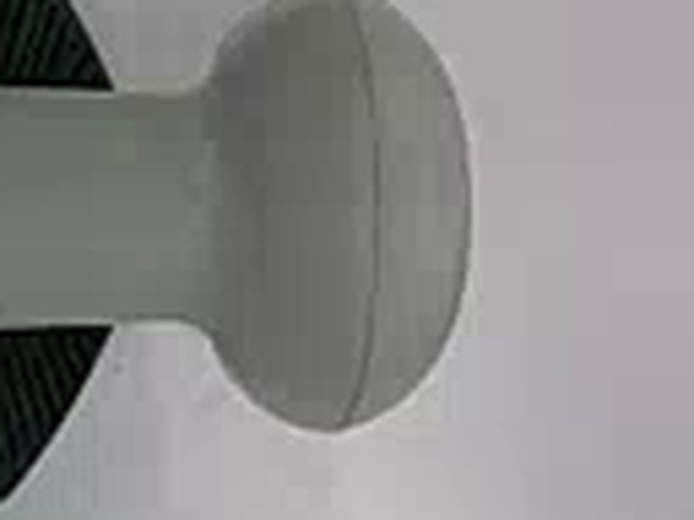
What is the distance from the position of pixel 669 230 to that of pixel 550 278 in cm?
6.7

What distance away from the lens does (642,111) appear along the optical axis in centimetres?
37.3

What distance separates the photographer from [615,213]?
361 mm

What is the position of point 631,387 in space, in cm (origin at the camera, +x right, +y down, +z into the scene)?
(8.9, 4.0, 36.4)

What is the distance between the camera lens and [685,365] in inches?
15.17

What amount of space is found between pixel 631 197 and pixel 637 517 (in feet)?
0.33

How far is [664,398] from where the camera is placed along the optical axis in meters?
0.38

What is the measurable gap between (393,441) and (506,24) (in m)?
0.12

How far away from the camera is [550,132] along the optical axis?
340 millimetres

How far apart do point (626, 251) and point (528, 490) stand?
8.4 centimetres

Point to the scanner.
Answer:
(338, 208)

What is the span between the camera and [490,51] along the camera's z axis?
323 millimetres

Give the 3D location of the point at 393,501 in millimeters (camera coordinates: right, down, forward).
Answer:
(12, 59, 293)

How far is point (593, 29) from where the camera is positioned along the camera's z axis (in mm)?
357

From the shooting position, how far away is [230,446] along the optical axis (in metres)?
0.26
